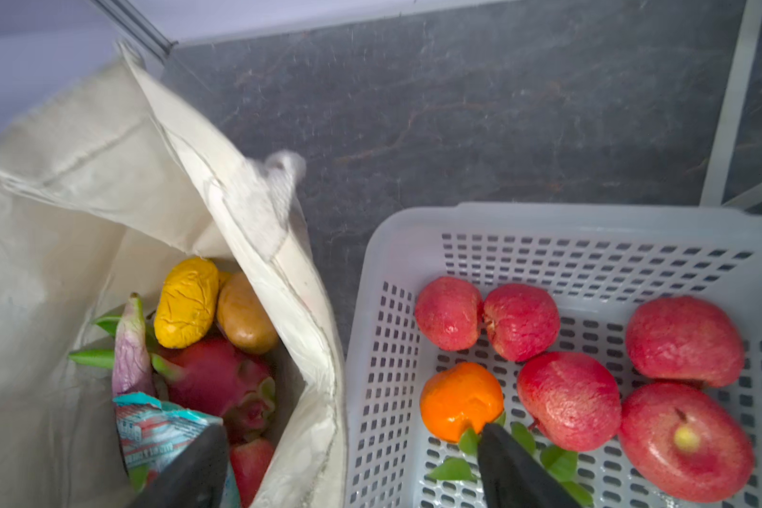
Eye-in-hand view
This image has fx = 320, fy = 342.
Input: If depth is the z coordinate along the optical axis, pointing away from the lens, is the depth of the pink dragon fruit at (219, 382) higher than that of the red apple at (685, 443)?
1: yes 2: no
Output: 1
Input: Which side of the red apple, right or left from the camera's view, is farther from the pink dragon fruit at (219, 382) for a hand to reach in?
1: left 2: right
Output: 2
Input: For a viewer looking at a mirror reflection of this photo, which item sits on the left-hand side, the pink dragon fruit at (219, 382) or the red apple?
1: the red apple 2: the pink dragon fruit
Output: 1
Input: If both were the same real size, which would look smaller in the photo: the red apple or the pink dragon fruit at (219, 382)?
1: the red apple 2: the pink dragon fruit
Output: 2
